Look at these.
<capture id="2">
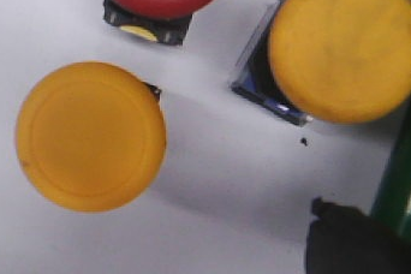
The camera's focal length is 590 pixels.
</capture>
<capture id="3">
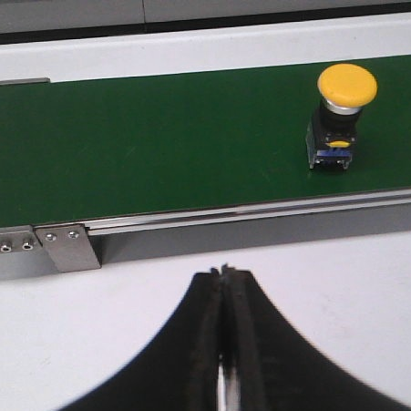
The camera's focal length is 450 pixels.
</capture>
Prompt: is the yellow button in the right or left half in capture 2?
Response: Left

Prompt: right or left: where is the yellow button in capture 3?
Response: Right

